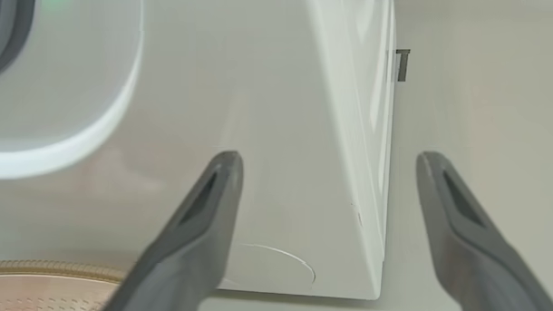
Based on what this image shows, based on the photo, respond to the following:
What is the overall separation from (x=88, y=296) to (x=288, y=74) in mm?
295

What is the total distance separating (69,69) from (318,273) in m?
0.254

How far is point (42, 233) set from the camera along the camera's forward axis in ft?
1.390

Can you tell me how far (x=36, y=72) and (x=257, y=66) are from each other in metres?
0.155

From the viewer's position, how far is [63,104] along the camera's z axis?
307 mm

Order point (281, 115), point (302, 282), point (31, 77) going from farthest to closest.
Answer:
point (302, 282) > point (31, 77) > point (281, 115)

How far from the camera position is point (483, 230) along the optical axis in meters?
0.083

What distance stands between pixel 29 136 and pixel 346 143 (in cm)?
23.6

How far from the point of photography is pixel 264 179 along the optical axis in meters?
0.299

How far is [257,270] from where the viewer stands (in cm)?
40.9

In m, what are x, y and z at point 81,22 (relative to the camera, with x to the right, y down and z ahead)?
(-0.108, -0.074, 0.253)

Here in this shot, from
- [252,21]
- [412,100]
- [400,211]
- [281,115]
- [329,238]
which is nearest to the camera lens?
[252,21]

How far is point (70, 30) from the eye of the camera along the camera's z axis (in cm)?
25.9

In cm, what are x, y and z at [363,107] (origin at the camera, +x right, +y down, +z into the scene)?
(6.3, -3.6, 31.7)

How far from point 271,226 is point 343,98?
0.135 meters

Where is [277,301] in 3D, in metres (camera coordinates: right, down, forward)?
(0.001, 0.154, 0.472)

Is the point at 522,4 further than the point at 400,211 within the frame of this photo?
Yes

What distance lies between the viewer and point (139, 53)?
237 millimetres

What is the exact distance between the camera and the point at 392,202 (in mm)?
523

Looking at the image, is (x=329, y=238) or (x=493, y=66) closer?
(x=329, y=238)

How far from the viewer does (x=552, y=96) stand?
0.577m

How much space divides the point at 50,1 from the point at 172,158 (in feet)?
0.370

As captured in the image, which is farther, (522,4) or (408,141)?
(522,4)
